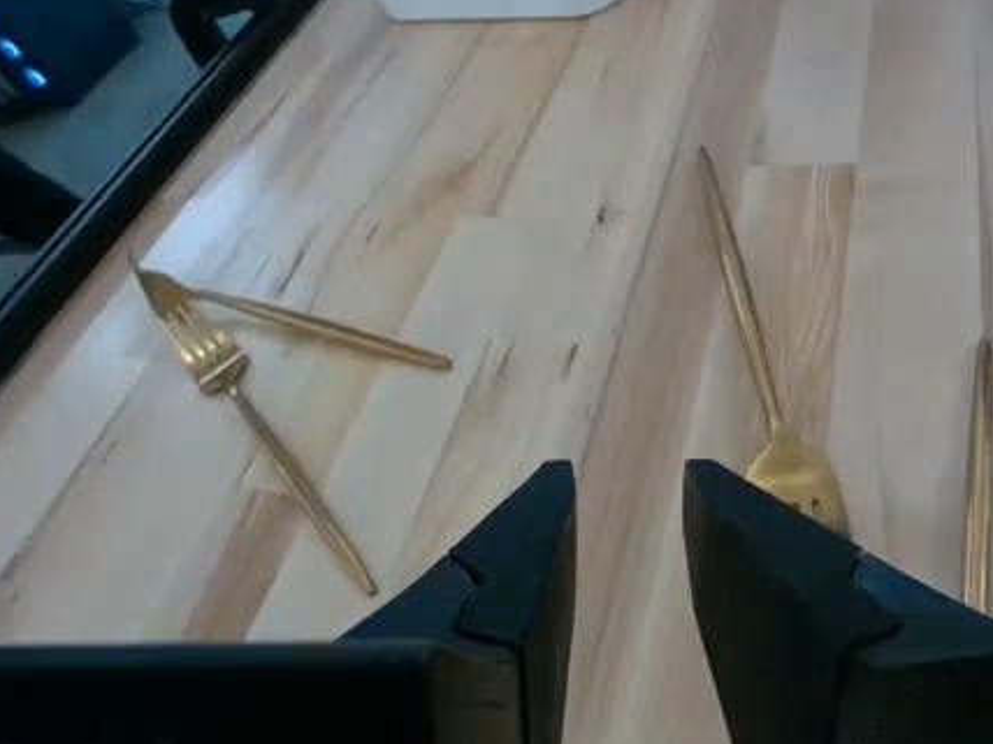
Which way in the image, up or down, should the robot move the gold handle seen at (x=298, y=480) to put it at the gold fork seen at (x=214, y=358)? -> up
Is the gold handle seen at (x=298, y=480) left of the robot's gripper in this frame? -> yes
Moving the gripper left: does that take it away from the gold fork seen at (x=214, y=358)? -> no
